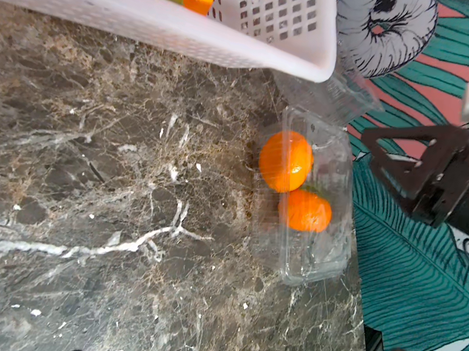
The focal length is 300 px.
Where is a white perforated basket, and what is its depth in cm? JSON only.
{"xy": [267, 24], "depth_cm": 30.4}
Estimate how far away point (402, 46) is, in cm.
53.5
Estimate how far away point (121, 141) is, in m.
0.239
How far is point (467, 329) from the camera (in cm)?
53.7
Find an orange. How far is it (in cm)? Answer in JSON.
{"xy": [285, 155], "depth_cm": 33.1}
